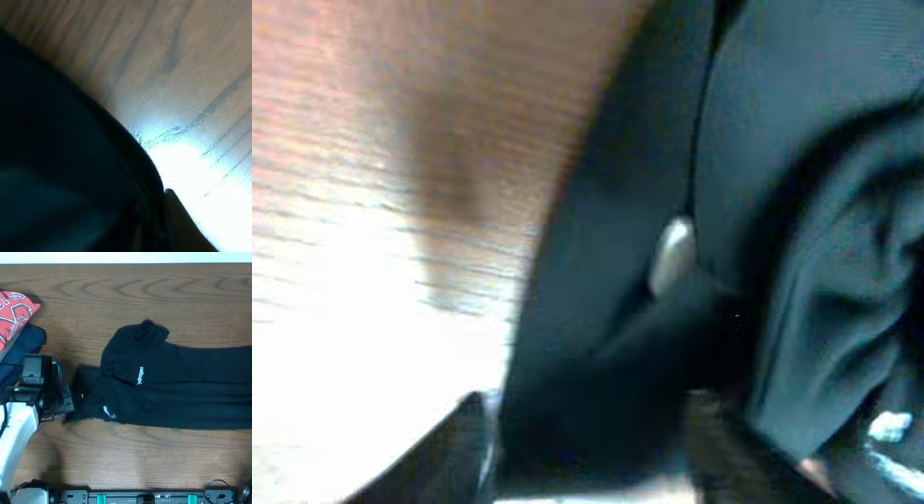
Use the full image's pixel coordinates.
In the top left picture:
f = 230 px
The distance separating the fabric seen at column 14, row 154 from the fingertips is 8.1 centimetres.
